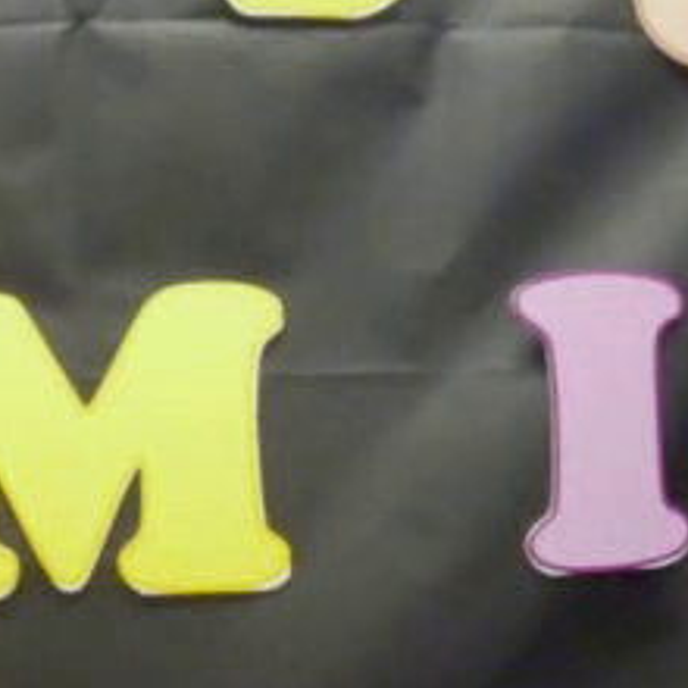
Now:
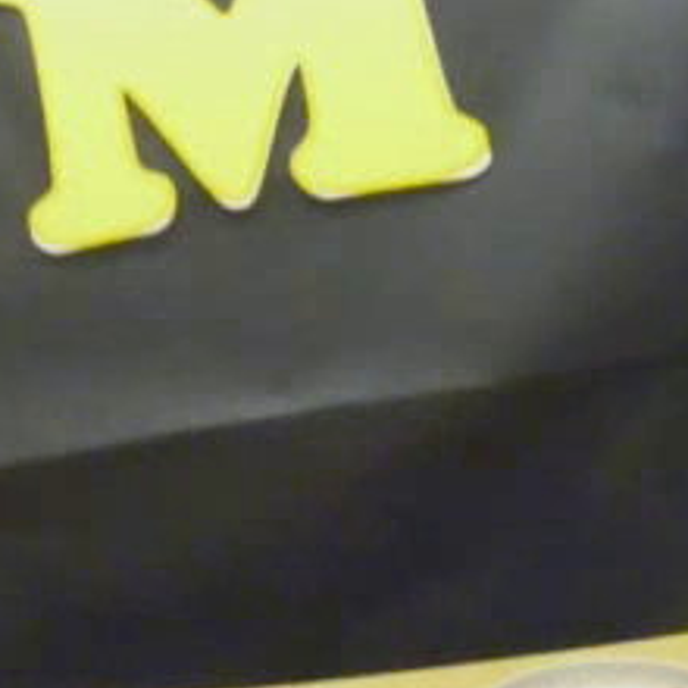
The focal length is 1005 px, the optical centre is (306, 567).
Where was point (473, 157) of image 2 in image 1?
[274, 572]
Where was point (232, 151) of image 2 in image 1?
[71, 538]
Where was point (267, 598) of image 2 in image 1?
out of view
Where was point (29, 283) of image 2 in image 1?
out of view
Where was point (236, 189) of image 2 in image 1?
[69, 573]
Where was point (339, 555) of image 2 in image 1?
out of view
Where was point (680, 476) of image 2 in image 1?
out of view
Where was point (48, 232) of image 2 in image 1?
out of view
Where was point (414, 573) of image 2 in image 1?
out of view
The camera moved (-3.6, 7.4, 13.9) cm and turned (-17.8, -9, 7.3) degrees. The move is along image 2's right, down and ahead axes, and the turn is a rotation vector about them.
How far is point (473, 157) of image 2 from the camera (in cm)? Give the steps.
Same point in image 1: (274, 572)
Lens distortion: too large to triangulate
Depth by eye ≈ 70.0 cm
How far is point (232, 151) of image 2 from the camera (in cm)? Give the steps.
Same point in image 1: (71, 538)
Lens distortion: too large to triangulate
Depth by eye ≈ 70.8 cm
